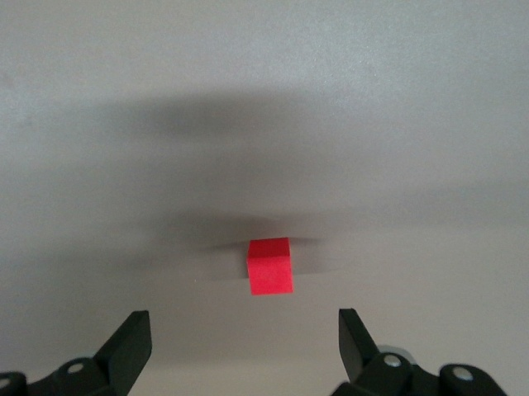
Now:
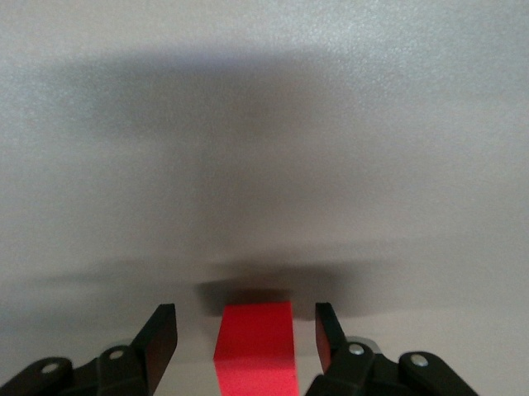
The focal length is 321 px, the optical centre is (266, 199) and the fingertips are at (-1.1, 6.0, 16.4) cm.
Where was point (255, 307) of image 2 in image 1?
[268, 240]
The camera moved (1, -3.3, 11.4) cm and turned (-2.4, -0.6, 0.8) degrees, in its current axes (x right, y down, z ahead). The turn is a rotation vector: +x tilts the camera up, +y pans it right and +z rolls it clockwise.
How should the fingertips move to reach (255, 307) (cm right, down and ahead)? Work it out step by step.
Match in image 1: (268, 240)
Lens distortion: small
Corrected for the turn = (268, 240) rotated by (2.4, 0.6, -0.8) degrees = (272, 226)
Disparity in y = 226 - 307 = -81 px
Pixels from centre = 226 - 199 = 27 px
Depth = (focal length × move down - pixels from centre × move ahead) / disparity = (321 × (-3.3) - 27 × 11.4) / (-81) = (-1059.3 - 307.8) / (-81) = -1367.1 / (-81) = 16.9 cm
Right of the camera = (x - centre x) × depth / focal length = (255 - 266) × 16.9 / 321 = -0.6 cm
Down from the camera = (y - centre y) × depth / focal length = (307 - 199) × 16.9 / 321 = 5.7 cm
Offset = (right, down, depth) - fingertips = (-0.6, 5.7, 16.9) - (-1.1, 6.0, 16.4) = (0.5, -0.3, 0.5) cm
If I closed now, would that point be between the fingertips? maybe
